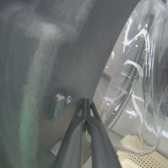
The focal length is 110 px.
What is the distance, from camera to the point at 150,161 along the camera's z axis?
48.0cm

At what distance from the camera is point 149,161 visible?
1.590 ft

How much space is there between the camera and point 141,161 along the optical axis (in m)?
0.503

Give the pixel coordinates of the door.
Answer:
[28,58]

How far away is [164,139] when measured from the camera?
443 mm
